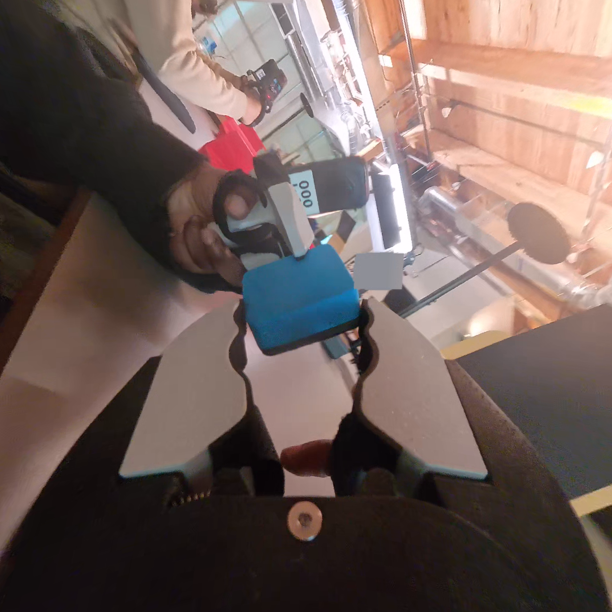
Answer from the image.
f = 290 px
At what distance from the camera does point (530, 4) appear? Give it in mm. Leave out the unit.
2690

How do the block at (295, 291) and point (594, 246) compare, which is closer to the camera?
block at (295, 291)

Estimate the real-world distance between the block at (295, 291) and the red bin at (231, 144). Give it in mm. Leave out the unit.
487

Is the red bin at (231, 144) more distant from the camera than 250 mm? Reply YES or NO.
YES.

Can you tell how far point (162, 606) is from the camera? Give it in mm. Leave out the unit.
38

Please tell me the depth of point (251, 430) as seen from the camera. Give it in mm. Leave out the unit.
73

Of the two, point (496, 297) and point (546, 42), which is closest to the camera?
point (546, 42)

